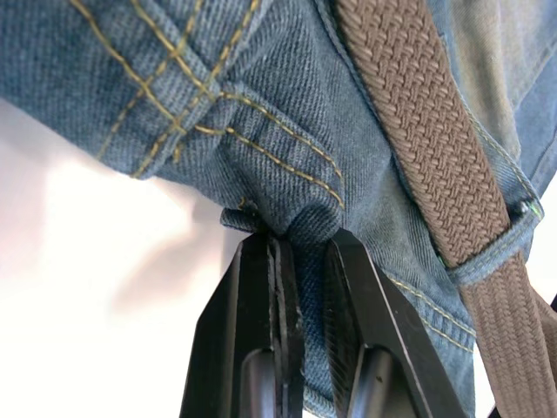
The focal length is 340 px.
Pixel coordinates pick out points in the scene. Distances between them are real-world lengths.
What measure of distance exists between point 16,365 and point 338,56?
11.0 cm

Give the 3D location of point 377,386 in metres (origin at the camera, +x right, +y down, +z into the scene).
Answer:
(0.018, 0.033, 0.061)

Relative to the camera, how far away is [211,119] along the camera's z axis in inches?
2.65

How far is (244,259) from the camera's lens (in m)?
0.072

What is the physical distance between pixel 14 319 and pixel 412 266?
0.119 meters

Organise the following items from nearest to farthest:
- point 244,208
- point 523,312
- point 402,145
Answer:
1. point 244,208
2. point 402,145
3. point 523,312

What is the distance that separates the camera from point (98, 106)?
0.195ft

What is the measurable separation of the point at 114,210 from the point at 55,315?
2.9 cm

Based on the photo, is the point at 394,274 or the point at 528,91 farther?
the point at 528,91

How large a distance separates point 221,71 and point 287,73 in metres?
0.017

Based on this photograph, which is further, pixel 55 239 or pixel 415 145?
pixel 415 145

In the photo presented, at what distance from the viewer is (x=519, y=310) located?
145 mm

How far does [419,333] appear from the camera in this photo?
62 mm

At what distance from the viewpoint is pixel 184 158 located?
6.9 cm

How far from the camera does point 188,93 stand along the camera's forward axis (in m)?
0.062

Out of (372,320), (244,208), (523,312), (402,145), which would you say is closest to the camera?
(372,320)

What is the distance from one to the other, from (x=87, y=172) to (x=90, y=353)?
0.155 feet

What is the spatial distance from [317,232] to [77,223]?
0.056 m

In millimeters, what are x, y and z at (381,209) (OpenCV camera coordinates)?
(34, 2, 113)

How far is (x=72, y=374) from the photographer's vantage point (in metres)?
0.087

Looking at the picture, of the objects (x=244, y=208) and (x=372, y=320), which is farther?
(x=244, y=208)

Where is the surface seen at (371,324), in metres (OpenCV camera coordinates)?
(0.017, 0.021, 0.062)

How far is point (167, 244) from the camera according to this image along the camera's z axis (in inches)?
3.67
